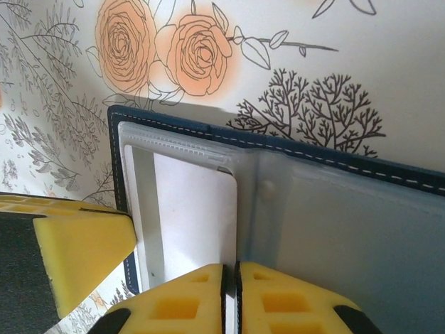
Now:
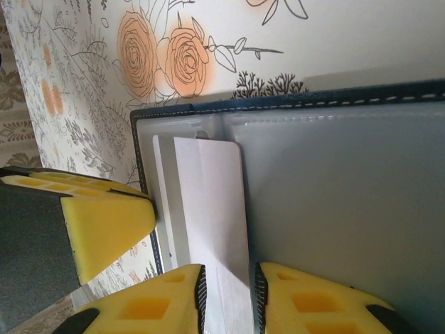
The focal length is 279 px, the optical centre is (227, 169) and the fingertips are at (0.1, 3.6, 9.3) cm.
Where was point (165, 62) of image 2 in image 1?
[168, 53]
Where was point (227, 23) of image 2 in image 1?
[263, 12]
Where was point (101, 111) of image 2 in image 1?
[63, 107]
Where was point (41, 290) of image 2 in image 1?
[9, 333]
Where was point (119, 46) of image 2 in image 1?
[99, 31]
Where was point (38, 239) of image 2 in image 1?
[4, 271]
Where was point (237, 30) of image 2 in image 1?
[276, 21]
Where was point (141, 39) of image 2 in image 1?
[133, 24]
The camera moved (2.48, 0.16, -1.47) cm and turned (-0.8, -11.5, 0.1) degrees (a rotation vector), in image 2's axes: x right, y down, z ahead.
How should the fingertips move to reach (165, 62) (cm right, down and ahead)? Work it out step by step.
Match in image 1: (168, 53)
Lens distortion: small
With the camera's turn undone = (168, 53) rotated by (0.8, 11.5, -0.1) degrees = (224, 51)
Parallax in x = 224 - 165 = 59 px
Pixels from centre = 224 - 227 = -3 px
Depth = (focal length * move right - pixels from centre * move ahead) / parallax = (279 * 2.48 - (-3) * (-1.47)) / 59 = (691.92 - 4.41) / 59 = 687.51 / 59 = 11.7 cm
Right of the camera = (x - centre x) * depth / focal length = (165 - 227) * 11.7 / 279 = -2.6 cm
Down from the camera = (y - centre y) * depth / focal length = (62 - 169) * 11.7 / 279 = -4.5 cm
From the fingertips = (right, down, depth) - fingertips = (-2.6, -4.5, 11.7) - (0.1, 3.6, 9.3) = (-2.7, -8.1, 2.4) cm
Between the fingers? no
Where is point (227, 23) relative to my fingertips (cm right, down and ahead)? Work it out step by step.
Match in image 1: (263, 12)
Lens distortion: small
With the camera's turn undone = (263, 12) rotated by (0.8, 11.5, -0.1) degrees = (323, -1)
Parallax in x = 323 - 227 = 96 px
Pixels from centre = 323 - 227 = 96 px
Depth = (focal length * move right - pixels from centre * move ahead) / parallax = (279 * 2.48 - 96 * (-1.47)) / 96 = (691.92 - (-141.12)) / 96 = 833.04 / 96 = 8.7 cm
Right of the camera = (x - centre x) * depth / focal length = (227 - 227) * 8.7 / 279 = 0.0 cm
Down from the camera = (y - centre y) * depth / focal length = (23 - 169) * 8.7 / 279 = -4.6 cm
From the fingertips = (right, down, depth) - fingertips = (0.0, -4.6, 8.7) - (0.1, 3.6, 9.3) = (-0.1, -8.2, -0.6) cm
Between the fingers? no
